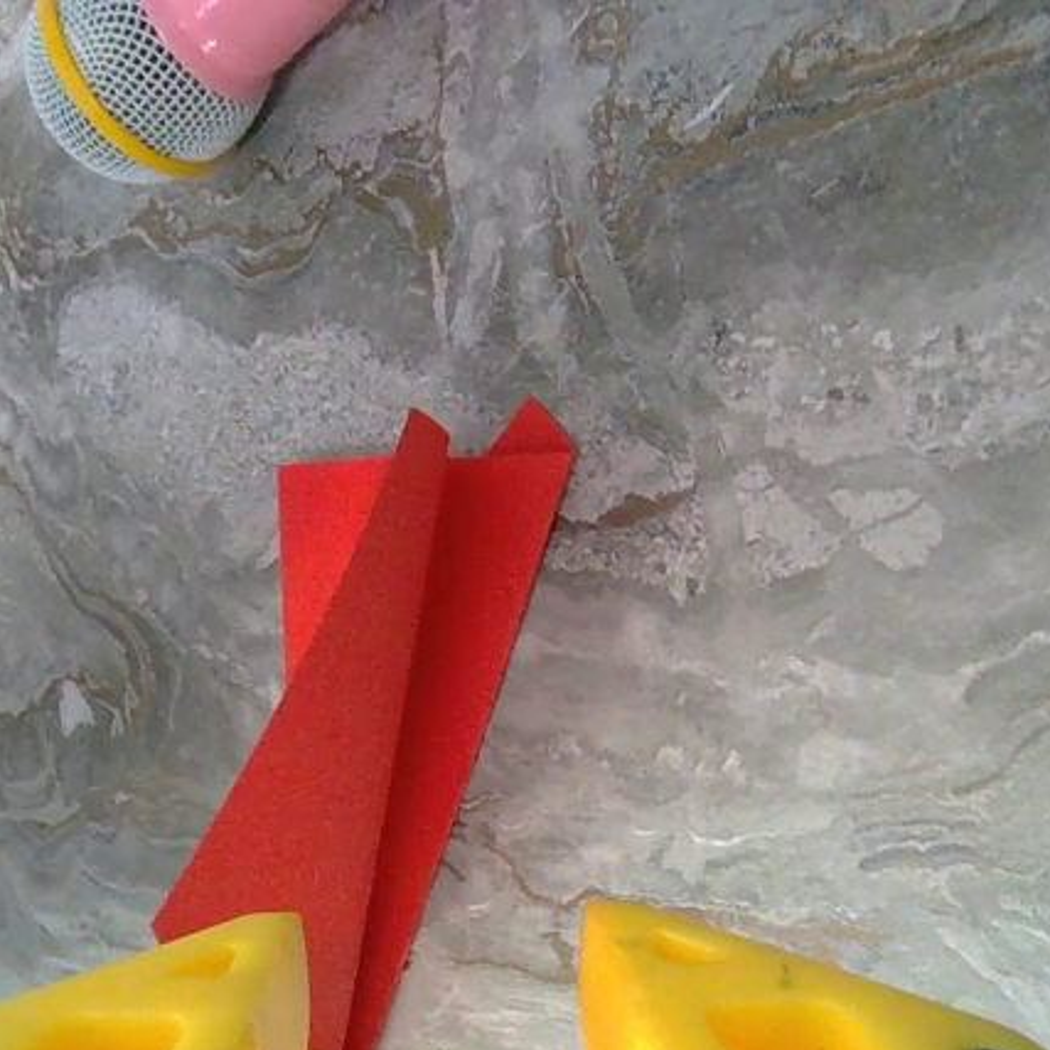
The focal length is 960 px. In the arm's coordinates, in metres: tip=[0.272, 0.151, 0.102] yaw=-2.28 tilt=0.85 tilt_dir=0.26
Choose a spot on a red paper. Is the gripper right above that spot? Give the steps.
Red paper: at (416, 547)
Going straight down, the gripper lands at: (807, 801)
Gap right in the picture ≈ -0.065 m
Gap up in the picture ≈ 0.043 m
Picture right, in the arm's axes = (cos(yaw), sin(yaw)) = (cos(-2.28), sin(-2.28)) = (-0.651, -0.759)
Picture up, in the arm's axes = (-sin(yaw), cos(yaw)) = (0.759, -0.651)
Move = gap right * picture right + gap up * picture up = -0.065 * (-0.651, -0.759) + 0.043 * (0.759, -0.651) = (0.075, 0.021) m
Target = tip + move = (0.272, 0.151) + (0.075, 0.021) = (0.347, 0.172) m
Length of the move = sqrt(0.075^2 + 0.021^2) = 0.078 m
Lined up (within 0.02 m)? 0.078 >= 0.02, so no
